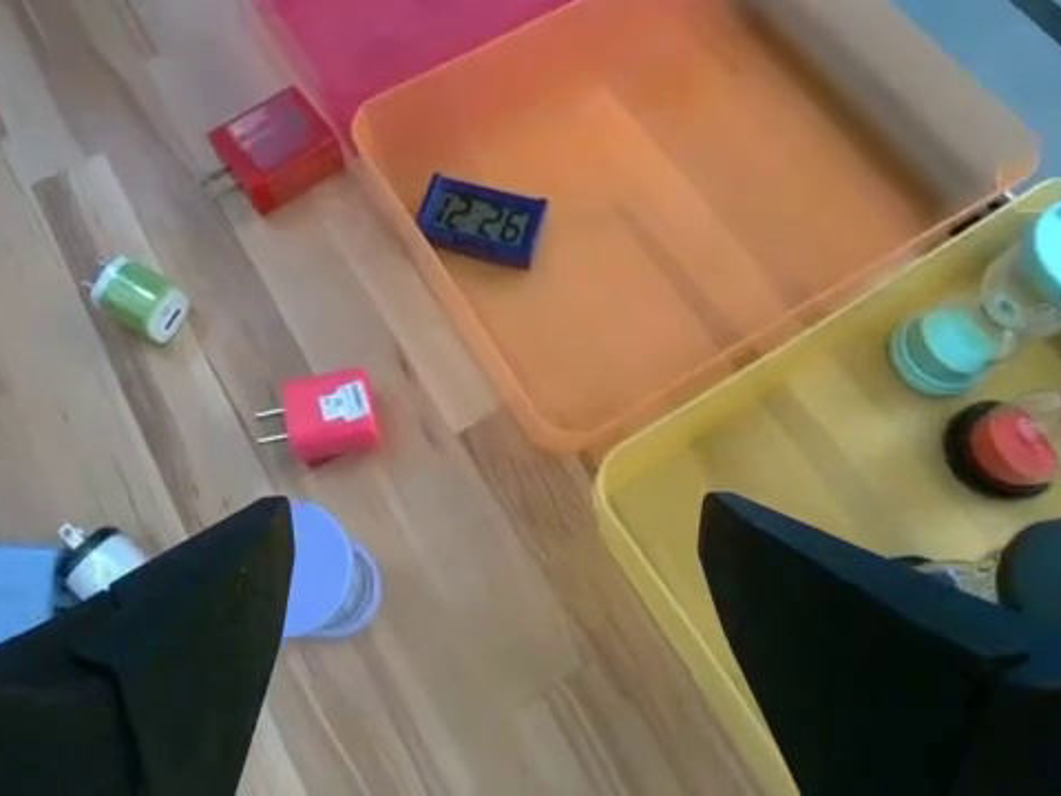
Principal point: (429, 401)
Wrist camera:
Q: From the gripper camera's point of view, where exactly is the red charger? Please answer with x, y, z in mm using the axes x right, y down, z forward.
A: (-87, -128, 372)
